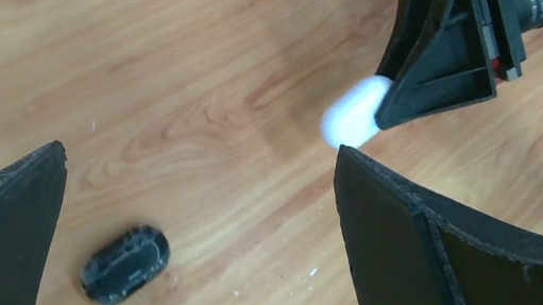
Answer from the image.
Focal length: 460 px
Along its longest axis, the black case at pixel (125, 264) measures 0.065 metres.
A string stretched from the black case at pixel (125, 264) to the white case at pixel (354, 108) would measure 0.199 metres.
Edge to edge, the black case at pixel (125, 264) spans 0.037 metres.
